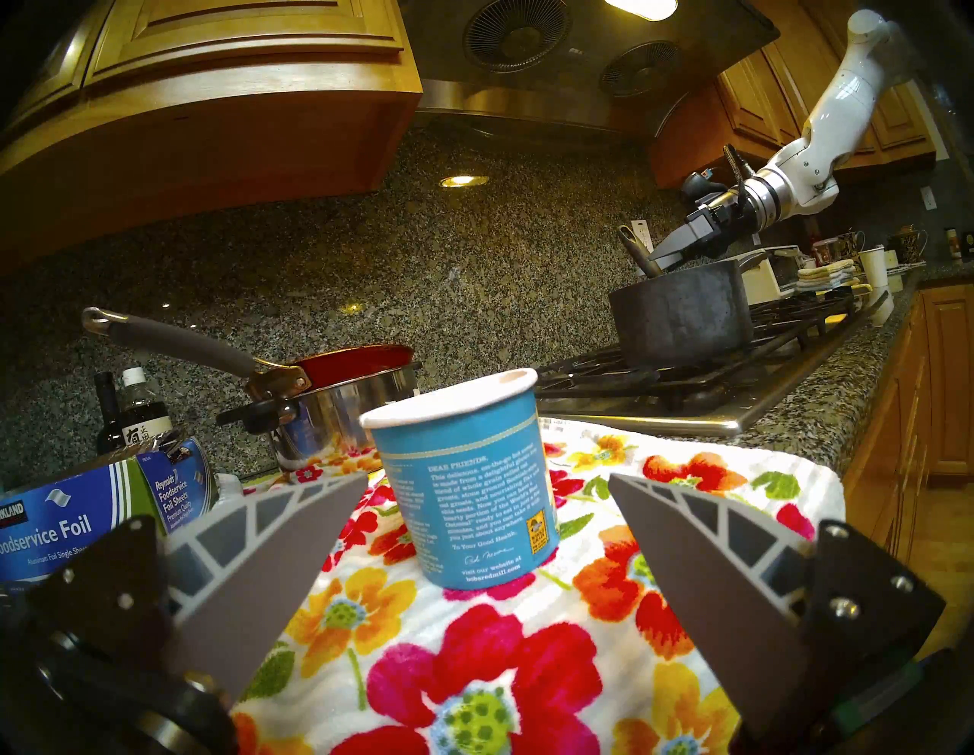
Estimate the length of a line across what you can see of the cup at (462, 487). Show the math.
True size ≈ 6.7 cm
Endpoints: (399, 506), (545, 464)
Apparent size = √((545 − 399)² + (506 − 464)²) = 152 px
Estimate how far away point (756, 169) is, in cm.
105.0
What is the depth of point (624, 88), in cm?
84.6
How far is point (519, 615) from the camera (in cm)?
13.0
